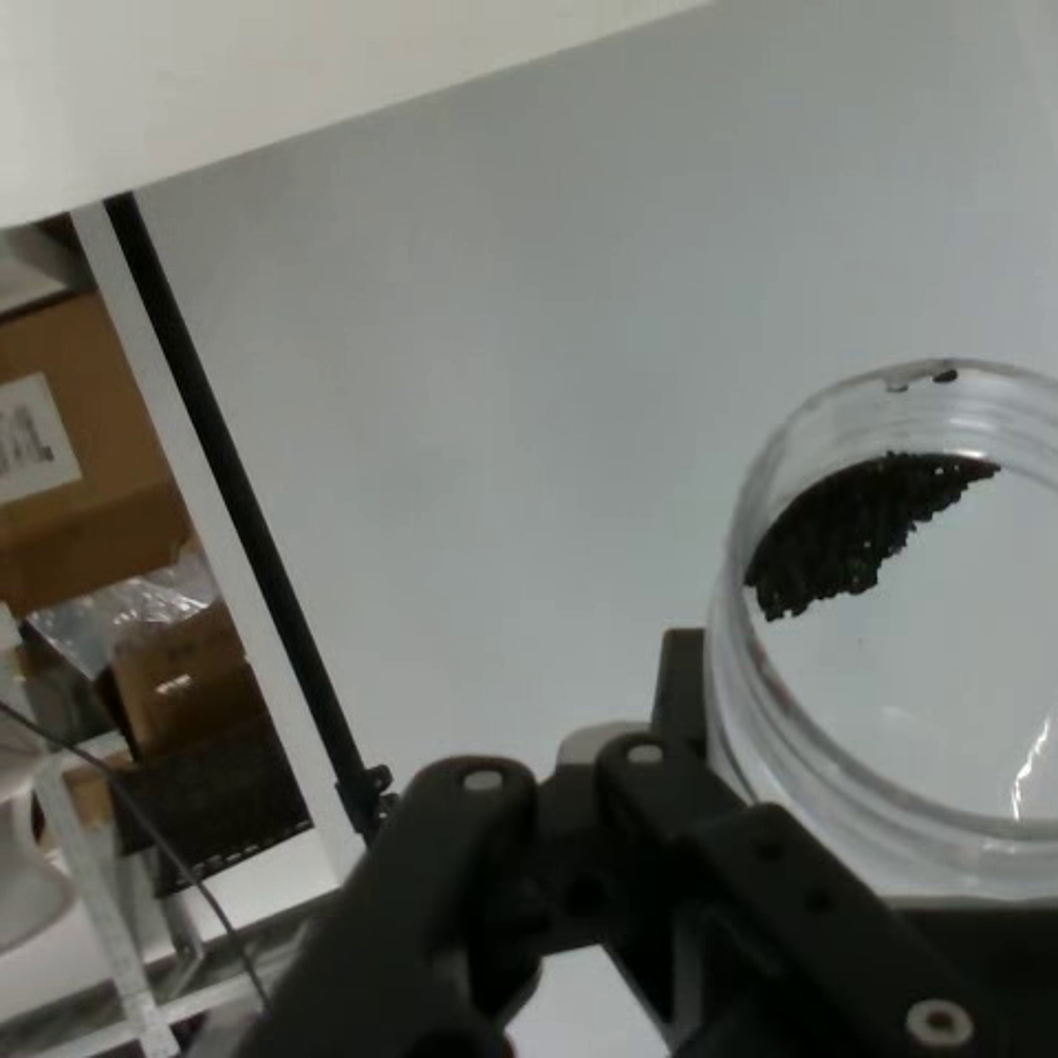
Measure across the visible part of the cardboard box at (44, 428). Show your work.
Physical span ≈ 23.4 cm
Edge pixels: (7, 323), (99, 585)
Apparent span = √((99 - 7)² + (585 - 323)²) = 278 px
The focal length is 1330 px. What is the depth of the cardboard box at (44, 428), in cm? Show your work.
Distance = focal length · physical span / apparent span = 1330 · 23.4 / 278 = 111.9 cm
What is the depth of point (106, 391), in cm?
112.6
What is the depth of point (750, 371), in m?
0.992
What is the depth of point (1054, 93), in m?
0.977
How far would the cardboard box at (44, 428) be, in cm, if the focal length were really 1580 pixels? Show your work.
Distance = focal length · physical span / apparent span = 1580 · 23.4 / 278 = 133.0 cm
